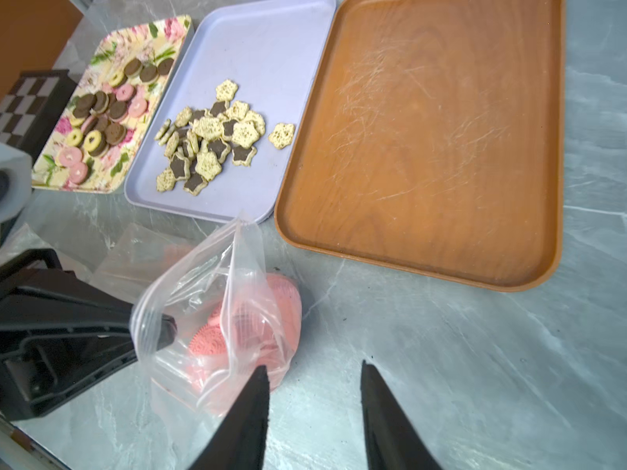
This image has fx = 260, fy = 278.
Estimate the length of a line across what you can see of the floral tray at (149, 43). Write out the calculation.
True size: about 29.8 cm
Edges: (69, 190), (160, 20)
Size in the image = sqrt((160 - 69)^2 + (190 - 20)^2) = 193 px
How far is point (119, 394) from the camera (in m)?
0.26
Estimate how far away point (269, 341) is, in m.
0.16
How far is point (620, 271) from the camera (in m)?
0.17
